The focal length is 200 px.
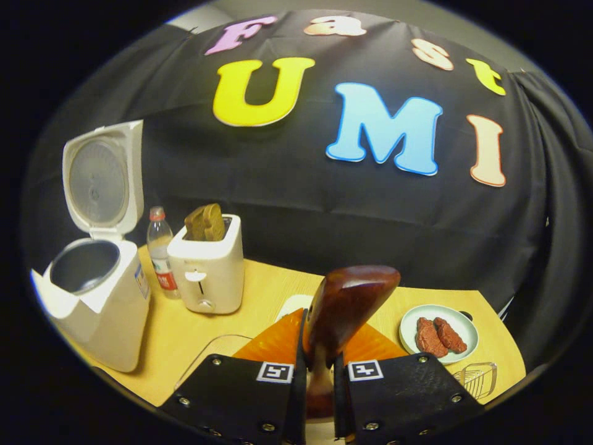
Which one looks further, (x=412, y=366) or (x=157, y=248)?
(x=157, y=248)

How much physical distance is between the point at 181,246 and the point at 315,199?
0.374m

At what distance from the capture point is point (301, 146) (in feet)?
1.686

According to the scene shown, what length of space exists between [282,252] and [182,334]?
15.71 inches

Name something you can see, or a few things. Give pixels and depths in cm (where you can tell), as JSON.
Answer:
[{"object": "dark wooden spoon", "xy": [348, 300], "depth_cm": 5.9}, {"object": "wooden table", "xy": [254, 290], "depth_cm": 42.7}, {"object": "small bottle", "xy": [159, 250], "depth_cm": 30.1}, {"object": "white toaster", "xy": [208, 266], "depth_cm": 27.5}, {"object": "plate", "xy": [415, 315], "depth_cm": 33.4}, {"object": "wire basket", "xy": [477, 378]}]

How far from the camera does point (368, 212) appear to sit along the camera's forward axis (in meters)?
0.533

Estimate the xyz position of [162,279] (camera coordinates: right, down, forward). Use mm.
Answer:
(-266, 121, 313)

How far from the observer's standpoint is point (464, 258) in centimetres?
49.0

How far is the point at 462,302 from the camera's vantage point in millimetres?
362

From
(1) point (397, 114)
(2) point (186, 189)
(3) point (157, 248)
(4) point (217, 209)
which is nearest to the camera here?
(3) point (157, 248)

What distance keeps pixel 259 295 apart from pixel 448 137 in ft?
2.406

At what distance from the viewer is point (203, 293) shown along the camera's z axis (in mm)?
290

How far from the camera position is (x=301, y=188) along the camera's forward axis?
0.545 metres

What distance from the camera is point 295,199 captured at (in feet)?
1.819

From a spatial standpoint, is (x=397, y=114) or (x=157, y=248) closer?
(x=157, y=248)

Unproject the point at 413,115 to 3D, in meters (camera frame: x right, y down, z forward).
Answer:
(0.337, -0.368, 0.441)

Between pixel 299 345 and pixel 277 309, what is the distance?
12.28 inches

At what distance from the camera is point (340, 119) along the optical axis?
1.577ft
